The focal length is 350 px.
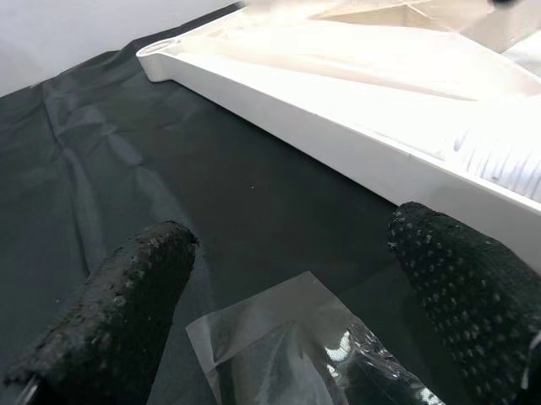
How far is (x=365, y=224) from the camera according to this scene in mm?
168

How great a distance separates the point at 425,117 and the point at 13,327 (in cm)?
22.1

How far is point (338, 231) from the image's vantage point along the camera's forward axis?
0.170 meters

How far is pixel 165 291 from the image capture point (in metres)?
0.077

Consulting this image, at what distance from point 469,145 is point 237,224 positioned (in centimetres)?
11.7

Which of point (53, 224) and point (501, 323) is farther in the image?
point (53, 224)

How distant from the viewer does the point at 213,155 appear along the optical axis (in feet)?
0.818

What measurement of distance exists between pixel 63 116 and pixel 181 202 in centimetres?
27.1

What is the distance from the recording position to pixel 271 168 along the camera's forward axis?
222 millimetres

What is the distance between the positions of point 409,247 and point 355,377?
0.186 ft

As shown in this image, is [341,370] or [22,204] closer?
[341,370]

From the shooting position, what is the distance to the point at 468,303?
0.222 ft

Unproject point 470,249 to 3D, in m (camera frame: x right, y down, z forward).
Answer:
(0.040, 0.010, 0.070)

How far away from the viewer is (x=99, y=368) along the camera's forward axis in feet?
0.180

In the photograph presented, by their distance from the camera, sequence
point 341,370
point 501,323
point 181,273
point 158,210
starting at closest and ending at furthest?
1. point 501,323
2. point 181,273
3. point 341,370
4. point 158,210

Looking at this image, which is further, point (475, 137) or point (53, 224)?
point (53, 224)

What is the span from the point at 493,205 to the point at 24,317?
0.709 feet

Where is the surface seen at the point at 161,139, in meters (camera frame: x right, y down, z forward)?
(-0.094, -0.052, 0.286)

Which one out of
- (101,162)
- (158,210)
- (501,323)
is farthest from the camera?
(101,162)

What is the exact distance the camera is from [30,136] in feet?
1.204

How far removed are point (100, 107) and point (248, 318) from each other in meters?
0.336

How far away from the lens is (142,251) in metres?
0.073

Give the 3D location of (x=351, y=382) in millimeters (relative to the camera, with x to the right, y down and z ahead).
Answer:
(26, 62, 117)
